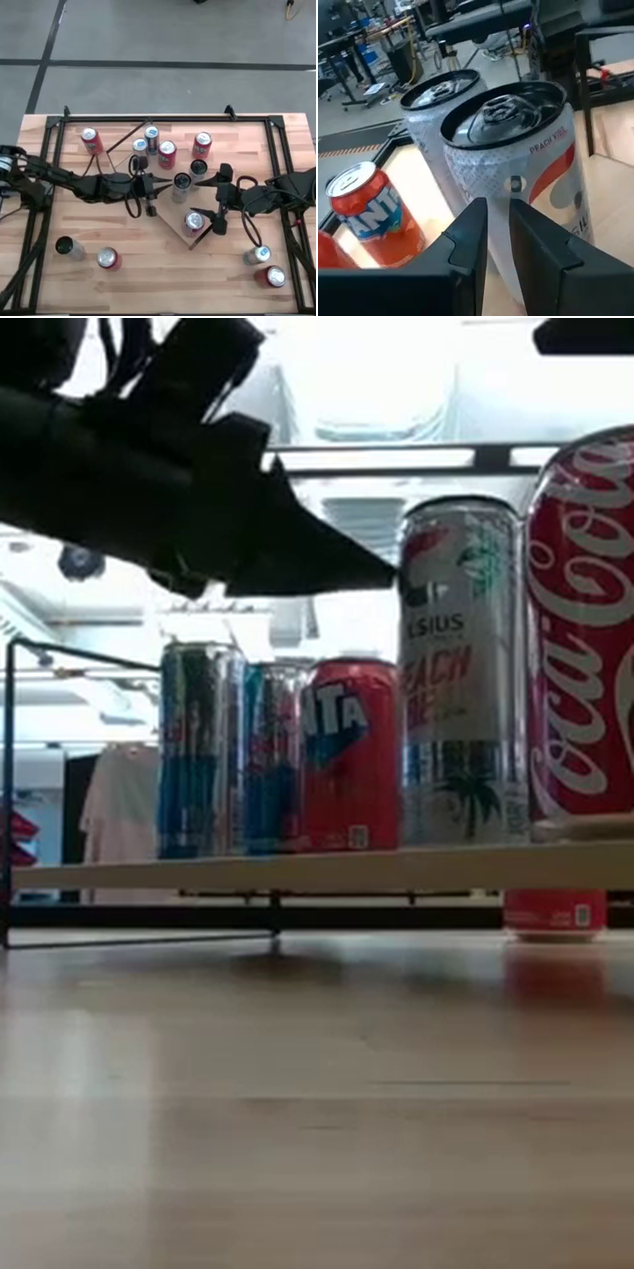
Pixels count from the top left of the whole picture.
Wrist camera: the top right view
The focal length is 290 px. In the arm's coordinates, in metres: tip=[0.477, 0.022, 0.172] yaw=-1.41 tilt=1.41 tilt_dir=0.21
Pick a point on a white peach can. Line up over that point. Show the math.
White peach can: pixel (518, 176)
Where the gripper would land: (498, 210)
Gap right in the image ≈ 0.011 m
Gap up in the image ≈ 0.004 m
Image right, in the arm's axes = (cos(yaw), sin(yaw)) = (cos(-1.41), sin(-1.41)) = (0.160, -0.987)
Image up, in the arm's axes = (-sin(yaw), cos(yaw)) = (0.987, 0.160)
Move = gap right * image right + gap up * image up = 0.011 * (0.160, -0.987) + 0.004 * (0.987, 0.160) = (0.006, -0.010) m
New position = tip + move = (0.477, 0.022) + (0.006, -0.010) = (0.483, 0.012) m
Distance to move = sqrt(0.006^2 + (-0.010)^2) = 0.012 m
Lined up before the move (within 0.02 m)? 0.012 < 0.02, so yes
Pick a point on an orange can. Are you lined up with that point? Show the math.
Orange can: pixel (368, 211)
Where the gripper would land: (498, 210)
Gap right in the image ≈ -0.143 m
Gap up in the image ≈ 0.136 m
Image right, in the arm's axes = (cos(yaw), sin(yaw)) = (cos(-1.41), sin(-1.41)) = (0.160, -0.987)
Image up, in the arm's axes = (-sin(yaw), cos(yaw)) = (0.987, 0.160)
Move = gap right * image right + gap up * image up = -0.143 * (0.160, -0.987) + 0.136 * (0.987, 0.160) = (0.111, 0.163) m
New position = tip + move = (0.477, 0.022) + (0.111, 0.163) = (0.588, 0.185) m
Distance to move = sqrt(0.111^2 + 0.163^2) = 0.197 m
Lined up (within 0.02 m)? 0.197 >= 0.02, so no
